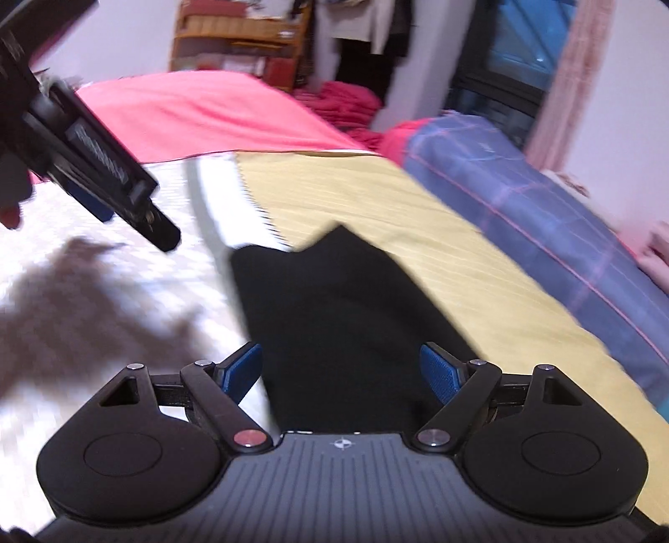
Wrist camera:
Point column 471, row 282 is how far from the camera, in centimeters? 30.8 cm
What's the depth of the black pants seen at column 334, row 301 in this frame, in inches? 9.7 in
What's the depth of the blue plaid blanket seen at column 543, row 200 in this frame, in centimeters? 78.9 cm
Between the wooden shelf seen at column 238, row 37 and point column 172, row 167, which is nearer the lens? Point column 172, row 167
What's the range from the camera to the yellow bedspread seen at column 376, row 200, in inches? 15.7 in
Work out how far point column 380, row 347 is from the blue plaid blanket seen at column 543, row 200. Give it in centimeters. 86.3 cm
